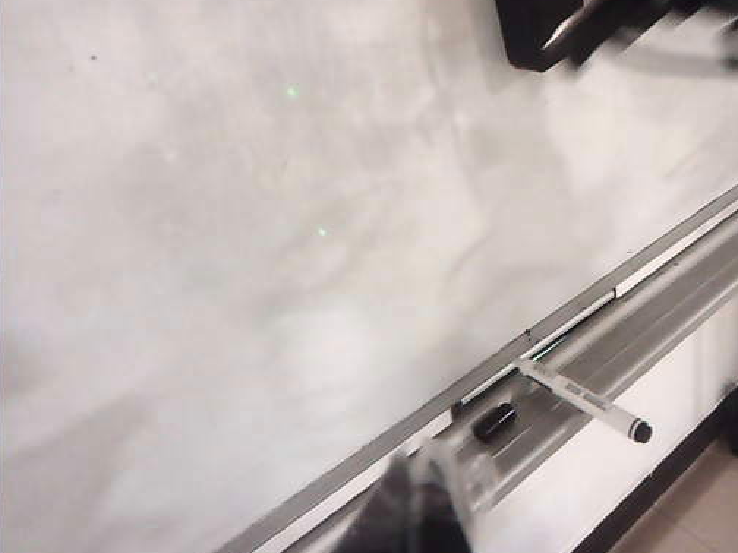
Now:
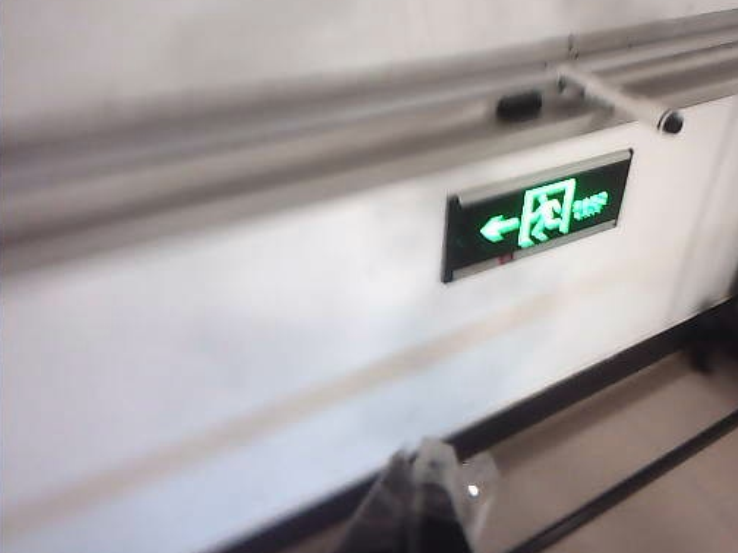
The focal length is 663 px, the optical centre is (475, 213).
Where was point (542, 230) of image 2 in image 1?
hidden
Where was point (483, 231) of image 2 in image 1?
hidden
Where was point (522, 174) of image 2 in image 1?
hidden
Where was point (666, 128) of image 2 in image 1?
[639, 438]
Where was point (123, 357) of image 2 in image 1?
out of view
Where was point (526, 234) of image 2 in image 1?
hidden
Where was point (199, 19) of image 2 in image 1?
[173, 517]
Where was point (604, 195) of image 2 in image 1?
hidden
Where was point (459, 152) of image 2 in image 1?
hidden
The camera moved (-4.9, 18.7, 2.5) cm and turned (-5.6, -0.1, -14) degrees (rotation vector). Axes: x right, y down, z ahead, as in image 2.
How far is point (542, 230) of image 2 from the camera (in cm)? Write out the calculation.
Same point in image 1: hidden, so can't triangulate
Estimated depth ≈ 113.0 cm
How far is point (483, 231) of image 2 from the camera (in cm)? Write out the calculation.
Same point in image 1: hidden, so can't triangulate
Estimated depth ≈ 104.5 cm
